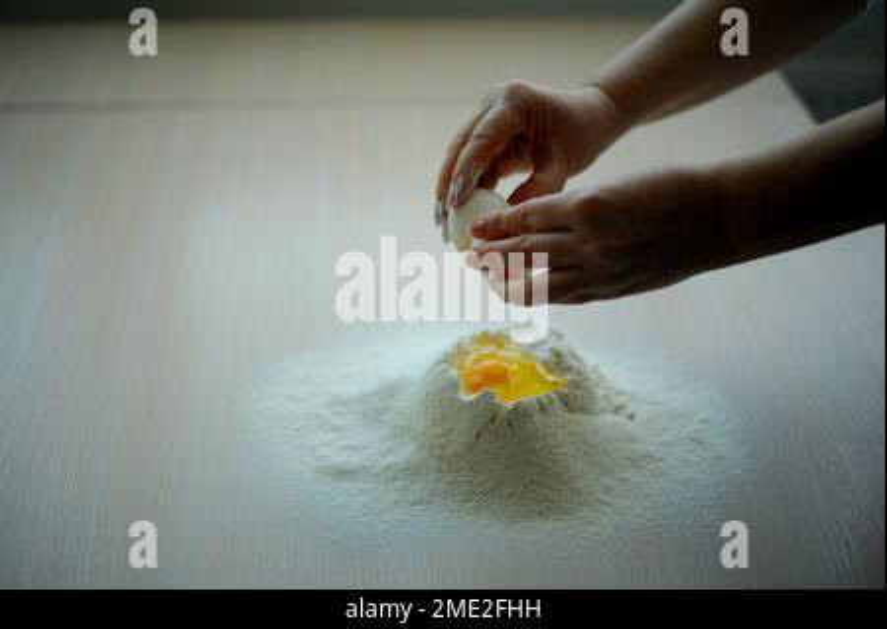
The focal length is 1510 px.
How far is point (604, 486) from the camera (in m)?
0.892
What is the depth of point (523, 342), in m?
0.948
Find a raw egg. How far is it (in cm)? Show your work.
Location: (503, 369)
Opposite edges: (454, 355), (564, 387)
Size in pixels = √((564 - 454)² + (387 - 355)²) = 115 px
Actual size ≈ 7.0 cm
Depth = focal length × actual size / size in pixels = 1510 × 7.0 / 115 = 91.9 cm
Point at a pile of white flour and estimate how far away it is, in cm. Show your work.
Location: (487, 450)
Opposite edges: (263, 422), (740, 466)
Size in pixels = √((740 - 263)² + (466 - 422)²) = 479 px
Actual size ≈ 28.8 cm
Depth = focal length × actual size / size in pixels = 1510 × 28.8 / 479 = 90.8 cm
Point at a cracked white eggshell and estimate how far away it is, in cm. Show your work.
Location: (472, 215)
Opposite edges: (450, 239), (493, 192)
Size in pixels = √((493 - 450)² + (239 - 192)²) = 64 px
Actual size ≈ 3.8 cm
Depth = focal length × actual size / size in pixels = 1510 × 3.8 / 64 = 89.7 cm
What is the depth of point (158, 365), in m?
0.968
